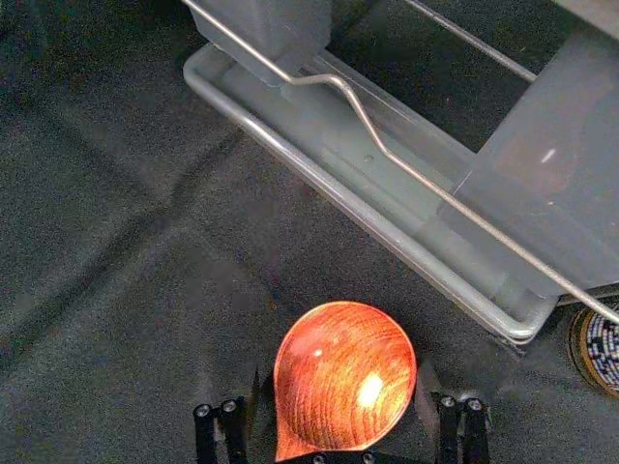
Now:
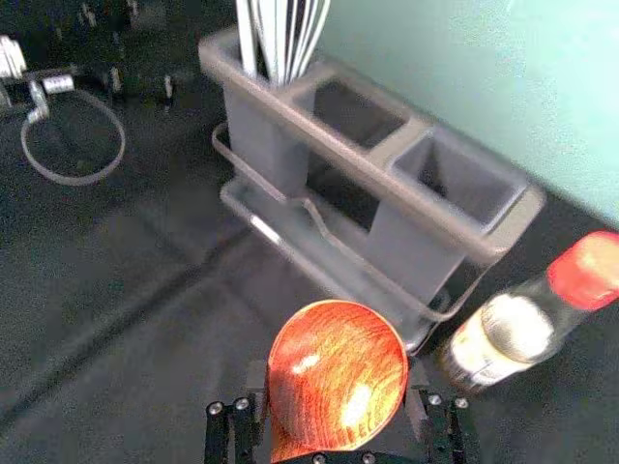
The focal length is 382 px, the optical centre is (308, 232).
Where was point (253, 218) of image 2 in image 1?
[243, 118]
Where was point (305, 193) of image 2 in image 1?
[326, 66]
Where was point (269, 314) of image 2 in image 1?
[281, 281]
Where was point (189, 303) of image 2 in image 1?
[152, 269]
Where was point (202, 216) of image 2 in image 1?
[161, 118]
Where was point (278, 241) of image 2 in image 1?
[287, 156]
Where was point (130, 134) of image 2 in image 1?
out of view
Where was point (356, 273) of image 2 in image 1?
[424, 205]
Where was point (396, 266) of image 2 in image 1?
[542, 222]
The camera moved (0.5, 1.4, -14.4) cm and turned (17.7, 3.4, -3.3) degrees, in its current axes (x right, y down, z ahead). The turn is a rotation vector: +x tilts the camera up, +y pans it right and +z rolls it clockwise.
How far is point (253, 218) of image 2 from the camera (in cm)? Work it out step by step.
Match in image 1: (243, 118)
Lens distortion: small
Corrected for the turn = (243, 118) rotated by (-17.7, -3.4, 3.3) degrees = (226, 235)
Shift in x = 226 − 253 = -27 px
Pixels from centre = 226 − 308 = -82 px
Depth = (focal length × move right − pixels from centre × move ahead) / shift = (382 × 0.5 − (-82) × (-14.4)) / (-27) = (191 − 1180.8) / (-27) = -989.8 / (-27) = 36.7 cm
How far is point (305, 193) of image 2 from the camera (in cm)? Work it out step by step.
Match in image 1: (326, 66)
Lens distortion: small
Corrected for the turn = (326, 66) rotated by (-17.7, -3.4, 3.3) degrees = (308, 194)
Shift in x = 308 − 305 = 3 px, too small to triangulate
Depth by eye ≈ 38.2 cm
